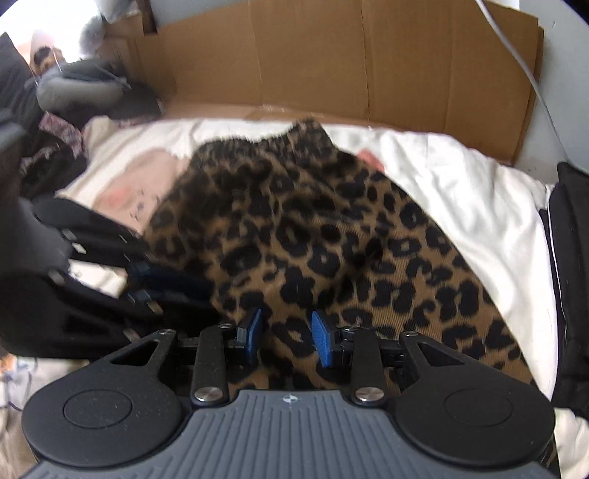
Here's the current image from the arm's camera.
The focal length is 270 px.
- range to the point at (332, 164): 22.5 cm.
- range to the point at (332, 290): 17.4 cm.
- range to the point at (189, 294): 17.5 cm.
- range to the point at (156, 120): 52.9 cm.
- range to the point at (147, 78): 56.8 cm.
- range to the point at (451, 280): 15.4 cm.
